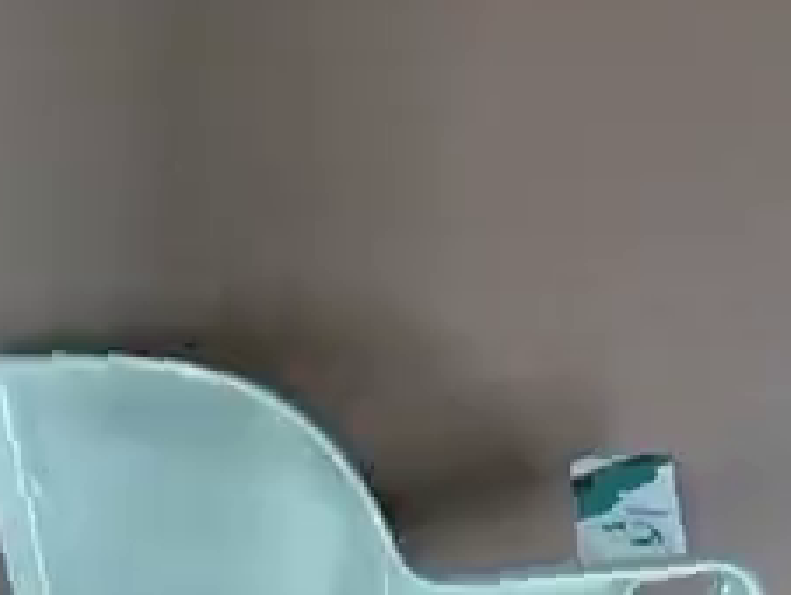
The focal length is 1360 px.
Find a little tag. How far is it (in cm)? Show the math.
Position in the image: (621, 505)
Edges: (577, 512), (681, 502)
Size in the image = sqrt((681 - 577)^2 + (512 - 502)^2) = 104 px
True size ≈ 4.3 cm
Depth = focal length * true size / size in the image = 1360 * 4.3 / 104 = 56.2 cm
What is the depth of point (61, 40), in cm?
51.8
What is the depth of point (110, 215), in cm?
53.1
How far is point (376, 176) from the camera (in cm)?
53.5
